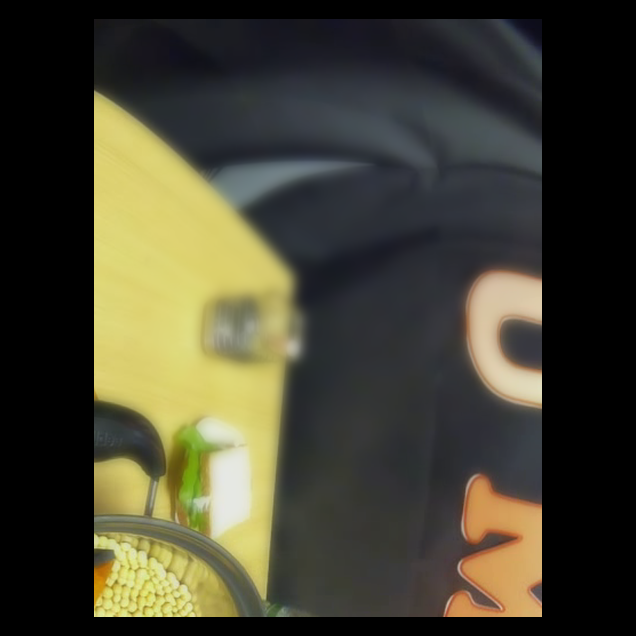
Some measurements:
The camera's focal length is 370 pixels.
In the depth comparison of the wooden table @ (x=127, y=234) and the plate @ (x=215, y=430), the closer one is the wooden table.
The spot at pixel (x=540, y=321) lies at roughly 25 inches from the camera.
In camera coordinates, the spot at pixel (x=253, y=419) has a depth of 21 inches.
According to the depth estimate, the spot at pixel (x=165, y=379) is 14 inches from the camera.
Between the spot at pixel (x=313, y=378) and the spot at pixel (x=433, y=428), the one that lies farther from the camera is the spot at pixel (x=313, y=378).
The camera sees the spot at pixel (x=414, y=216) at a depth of 33 inches.
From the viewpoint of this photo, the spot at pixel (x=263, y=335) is 16 inches away.
